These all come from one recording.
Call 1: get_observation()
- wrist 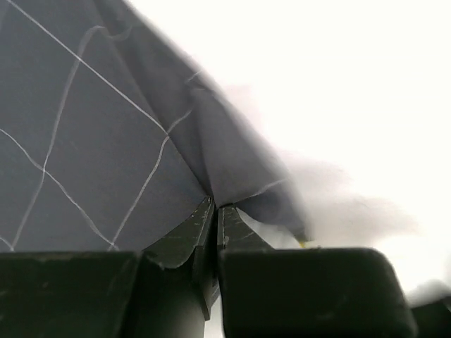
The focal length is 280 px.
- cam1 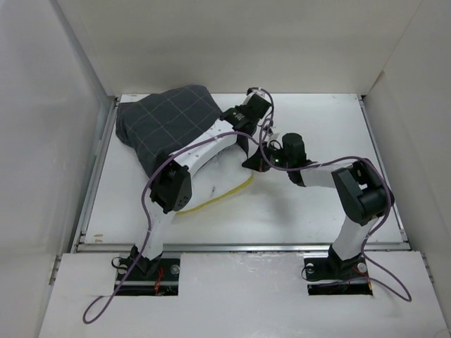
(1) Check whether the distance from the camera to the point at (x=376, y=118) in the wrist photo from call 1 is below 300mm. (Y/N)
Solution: Y
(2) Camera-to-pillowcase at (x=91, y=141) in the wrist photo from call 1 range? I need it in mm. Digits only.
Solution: 226
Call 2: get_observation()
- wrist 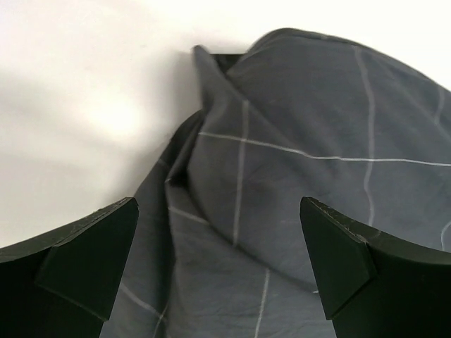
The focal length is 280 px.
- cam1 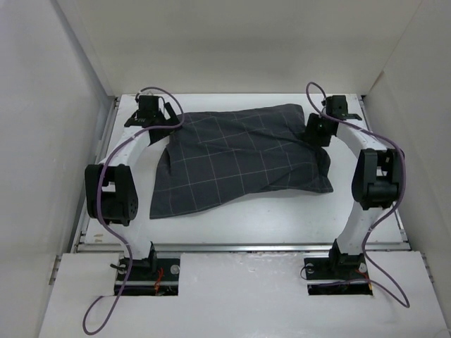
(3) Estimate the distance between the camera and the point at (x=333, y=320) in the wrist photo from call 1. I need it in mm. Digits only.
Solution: 28
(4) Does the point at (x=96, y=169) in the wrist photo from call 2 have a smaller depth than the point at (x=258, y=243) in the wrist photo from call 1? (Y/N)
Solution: N
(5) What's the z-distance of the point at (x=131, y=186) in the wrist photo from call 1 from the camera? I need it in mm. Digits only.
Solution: 219
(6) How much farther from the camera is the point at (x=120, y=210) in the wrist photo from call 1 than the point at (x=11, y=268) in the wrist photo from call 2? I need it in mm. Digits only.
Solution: 158
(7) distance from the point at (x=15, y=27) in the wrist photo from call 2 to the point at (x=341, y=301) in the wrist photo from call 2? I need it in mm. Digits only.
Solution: 265
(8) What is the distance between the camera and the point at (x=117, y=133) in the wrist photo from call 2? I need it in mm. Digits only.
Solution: 228
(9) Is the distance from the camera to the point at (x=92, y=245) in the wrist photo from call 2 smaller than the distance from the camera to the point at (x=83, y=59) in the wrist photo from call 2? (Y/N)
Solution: Y
